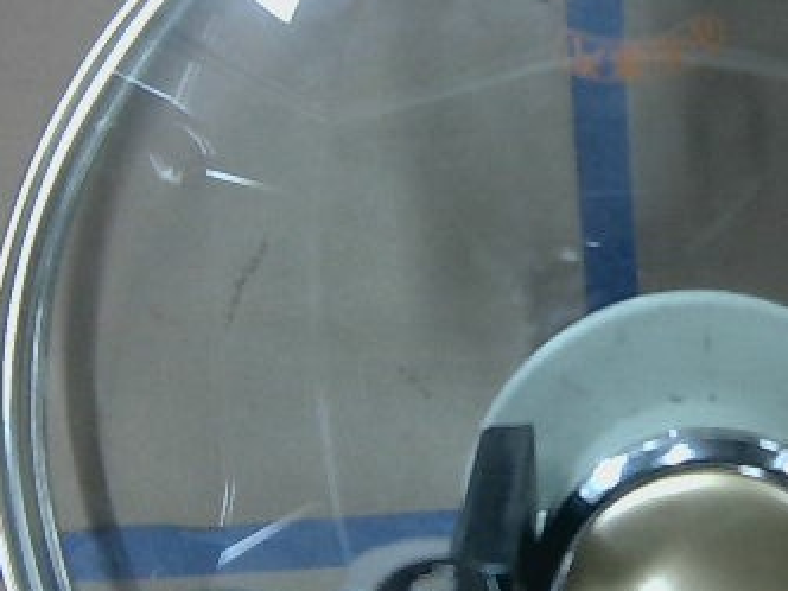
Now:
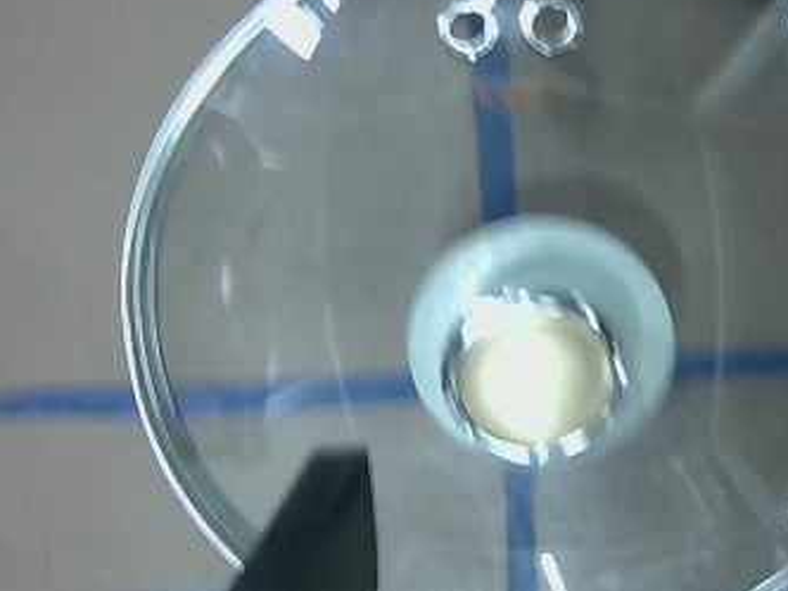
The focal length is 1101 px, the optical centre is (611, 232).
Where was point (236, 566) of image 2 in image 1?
out of view
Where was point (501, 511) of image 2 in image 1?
out of view
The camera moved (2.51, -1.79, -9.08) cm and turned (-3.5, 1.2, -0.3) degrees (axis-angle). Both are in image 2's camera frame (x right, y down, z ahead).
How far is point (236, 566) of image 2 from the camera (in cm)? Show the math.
Same point in image 1: out of view, so can't triangulate
Depth ~ 29.8 cm
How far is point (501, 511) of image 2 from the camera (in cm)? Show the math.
Same point in image 1: out of view, so can't triangulate
Depth ~ 31.1 cm
